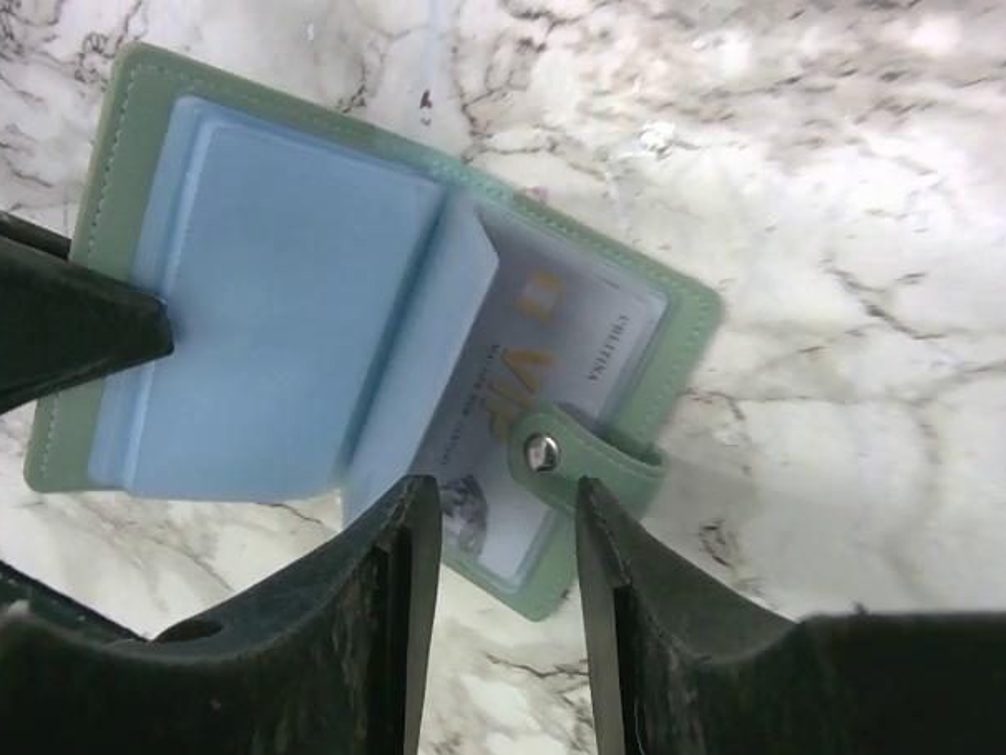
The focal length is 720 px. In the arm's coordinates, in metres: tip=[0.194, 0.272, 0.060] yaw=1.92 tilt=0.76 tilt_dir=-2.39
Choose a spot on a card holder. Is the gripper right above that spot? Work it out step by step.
Card holder: pixel (415, 324)
Going straight down, the gripper lands at: (562, 451)
Gap right in the image ≈ -0.037 m
Gap up in the image ≈ 0.033 m
Image right, in the arm's axes = (cos(yaw), sin(yaw)) = (cos(1.92), sin(1.92)) = (-0.342, 0.940)
Image up, in the arm's axes = (-sin(yaw), cos(yaw)) = (-0.940, -0.342)
Move = gap right × image right + gap up × image up = -0.037 × (-0.342, 0.940) + 0.033 × (-0.940, -0.342) = (-0.018, -0.046) m
Goal = tip + move = (0.194, 0.272) + (-0.018, -0.046) = (0.176, 0.226) m
Length of the move = √((-0.018)² + (-0.046)²) = 0.049 m
Lined up (within 0.02 m)? 0.049 ≥ 0.02, so no
